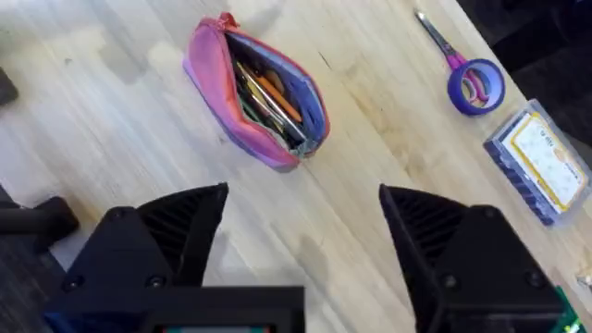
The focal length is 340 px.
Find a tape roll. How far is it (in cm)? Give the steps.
Pixel: (487, 72)
Edges: (464, 62), (489, 111)
Size in pixels = √((489 - 464)² + (111 - 62)²) = 55 px
Physical size ≈ 9.5 cm
Distance = focal length × physical size / size in pixels = 340 × 9.5 / 55 = 58.7 cm
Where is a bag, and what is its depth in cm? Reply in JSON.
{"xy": [220, 44], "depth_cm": 40.0}
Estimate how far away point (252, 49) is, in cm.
41.6
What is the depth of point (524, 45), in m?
1.361
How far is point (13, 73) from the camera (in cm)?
41.6
